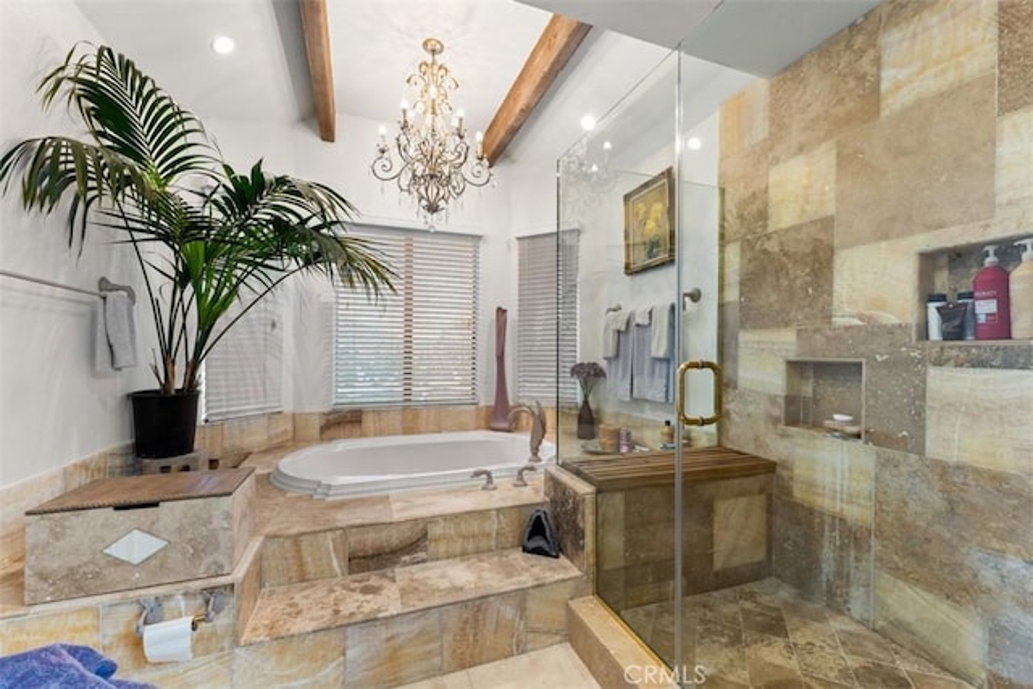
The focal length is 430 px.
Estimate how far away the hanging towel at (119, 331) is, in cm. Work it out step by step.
Edge pixels: (117, 291), (122, 370)
Real size ~ 33.4 cm
Apparent size = sqrt((122 - 117)**2 + (370 - 291)**2) = 79 px
Distance = focal length * real size / apparent size = 430 * 33.4 / 79 = 181.8 cm
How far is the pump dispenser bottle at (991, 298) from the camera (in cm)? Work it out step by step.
Edge pixels: (989, 245), (992, 340)
Real size ~ 31.3 cm
Apparent size = sqrt((992 - 989)**2 + (340 - 245)**2) = 95 px
Distance = focal length * real size / apparent size = 430 * 31.3 / 95 = 141.7 cm
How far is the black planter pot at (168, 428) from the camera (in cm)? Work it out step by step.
Edge pixels: (132, 424), (196, 424)
Real size ~ 27.5 cm
Apparent size = 196 - 132 = 64 px
Distance = focal length * real size / apparent size = 430 * 27.5 / 64 = 184.8 cm
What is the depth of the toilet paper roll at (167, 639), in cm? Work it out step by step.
Edge pixels: (141, 639), (192, 639)
Real size ~ 14.9 cm
Apparent size = 192 - 141 = 51 px
Distance = focal length * real size / apparent size = 430 * 14.9 / 51 = 125.6 cm
